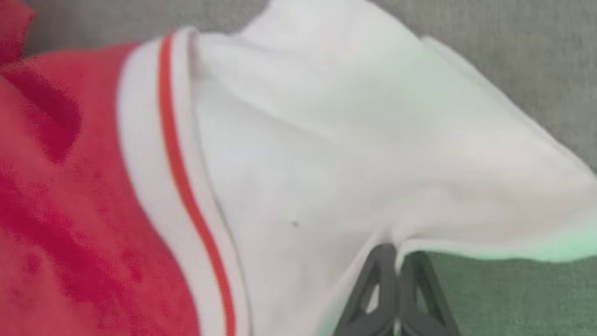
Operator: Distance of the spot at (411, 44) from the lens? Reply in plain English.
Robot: Maybe 11.5 centimetres.
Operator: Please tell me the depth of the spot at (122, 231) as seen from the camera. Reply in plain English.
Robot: I'd estimate 13.6 centimetres.
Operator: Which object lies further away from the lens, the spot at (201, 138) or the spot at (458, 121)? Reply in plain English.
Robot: The spot at (201, 138) sits farther back.
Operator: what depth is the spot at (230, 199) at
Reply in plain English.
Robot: Its depth is about 12.7 centimetres.
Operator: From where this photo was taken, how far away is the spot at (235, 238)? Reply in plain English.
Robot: 12.6 centimetres, roughly.
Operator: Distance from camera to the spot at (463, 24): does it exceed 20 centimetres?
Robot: No.
